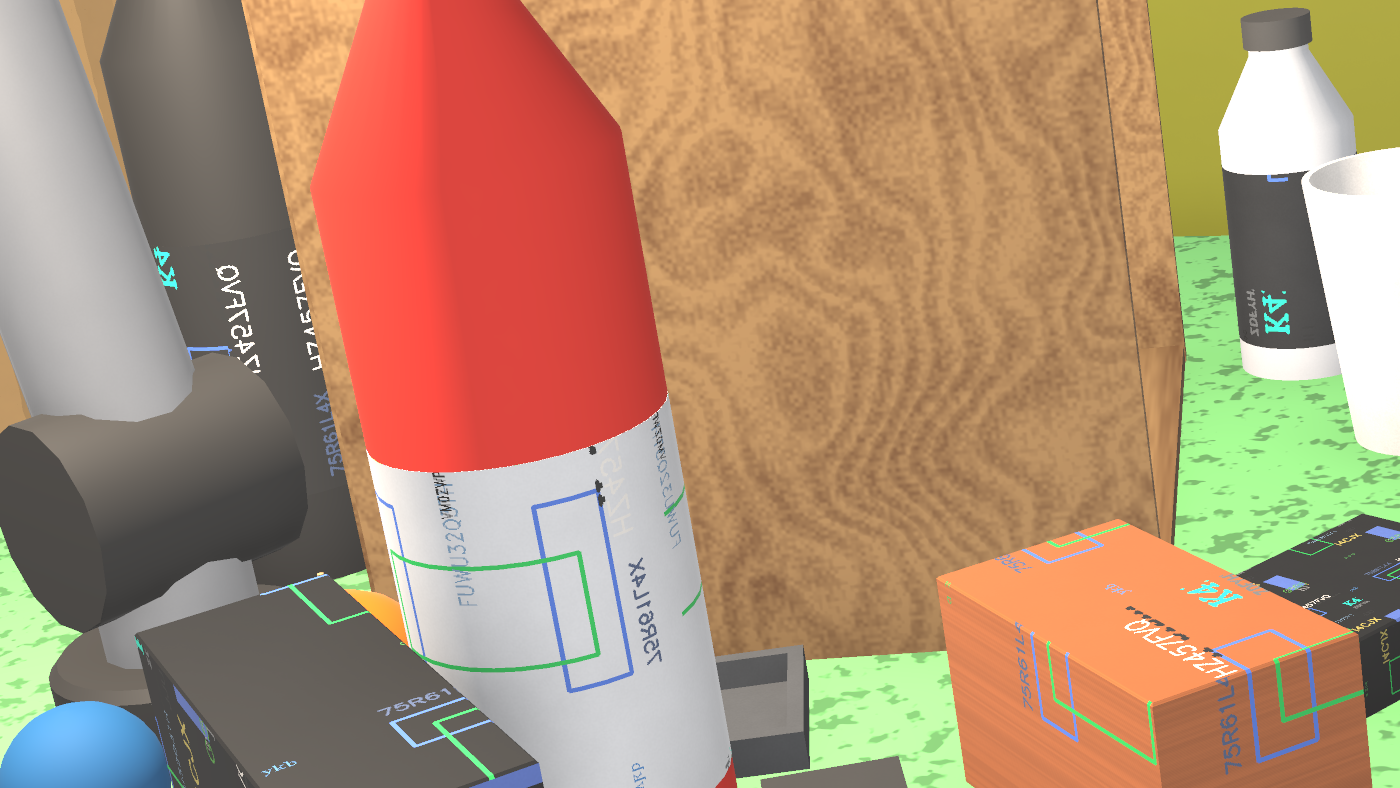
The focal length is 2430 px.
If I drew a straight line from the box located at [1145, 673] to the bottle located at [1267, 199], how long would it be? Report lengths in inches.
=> It comes to 18.1 inches.
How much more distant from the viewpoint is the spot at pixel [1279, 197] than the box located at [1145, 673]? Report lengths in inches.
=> Depth difference is 16.0 inches.
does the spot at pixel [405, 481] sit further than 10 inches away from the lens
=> Yes.
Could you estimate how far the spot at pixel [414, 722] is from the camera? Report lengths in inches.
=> It's about 25.6 inches away.
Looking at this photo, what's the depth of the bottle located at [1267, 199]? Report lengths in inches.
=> 42.3 inches or so.
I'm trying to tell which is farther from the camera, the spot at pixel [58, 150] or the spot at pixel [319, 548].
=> The more distant is the spot at pixel [319, 548].
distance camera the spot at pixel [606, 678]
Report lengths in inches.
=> Approximately 26.8 inches.
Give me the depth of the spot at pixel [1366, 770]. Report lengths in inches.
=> 26.7 inches from the camera.
